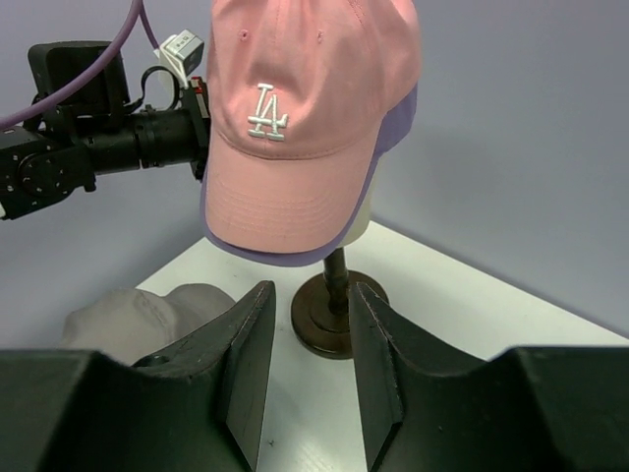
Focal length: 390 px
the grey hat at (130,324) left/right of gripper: Left
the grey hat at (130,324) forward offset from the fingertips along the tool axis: 8.0 cm
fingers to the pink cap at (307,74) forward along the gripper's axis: 18.5 cm
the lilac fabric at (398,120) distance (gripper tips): 23.7 cm
